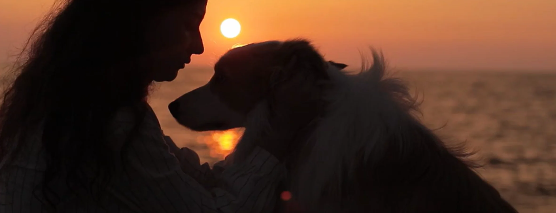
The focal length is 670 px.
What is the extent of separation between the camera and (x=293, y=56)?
9.91 ft

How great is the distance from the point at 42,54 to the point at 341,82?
4.29 feet

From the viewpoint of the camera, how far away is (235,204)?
2.38 metres

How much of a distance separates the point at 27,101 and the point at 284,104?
1.15 meters

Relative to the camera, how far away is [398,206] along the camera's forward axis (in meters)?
2.76

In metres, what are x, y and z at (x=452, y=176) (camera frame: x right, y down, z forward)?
(0.72, 0.29, 2.79)

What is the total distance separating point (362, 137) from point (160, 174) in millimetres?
990

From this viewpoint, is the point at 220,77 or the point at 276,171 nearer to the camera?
the point at 276,171

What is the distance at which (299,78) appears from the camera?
299 centimetres

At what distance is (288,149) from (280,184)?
18 centimetres

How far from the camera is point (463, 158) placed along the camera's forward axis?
9.89 feet

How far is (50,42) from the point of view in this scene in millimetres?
2319

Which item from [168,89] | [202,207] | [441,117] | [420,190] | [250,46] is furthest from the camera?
[168,89]

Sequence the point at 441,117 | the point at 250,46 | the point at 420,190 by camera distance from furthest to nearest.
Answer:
the point at 441,117
the point at 250,46
the point at 420,190

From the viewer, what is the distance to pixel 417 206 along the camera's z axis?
273 centimetres

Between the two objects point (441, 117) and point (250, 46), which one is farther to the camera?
point (441, 117)

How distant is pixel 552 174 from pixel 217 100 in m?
8.65

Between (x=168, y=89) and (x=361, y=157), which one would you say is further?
(x=168, y=89)

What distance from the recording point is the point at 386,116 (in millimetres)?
2922

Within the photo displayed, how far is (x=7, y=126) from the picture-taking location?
2273 mm

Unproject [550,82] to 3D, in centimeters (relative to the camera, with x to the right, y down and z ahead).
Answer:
(2391, -211, 5935)

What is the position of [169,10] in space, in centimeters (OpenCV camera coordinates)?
(-38, -34, 235)

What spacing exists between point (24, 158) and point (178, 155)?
0.69 m
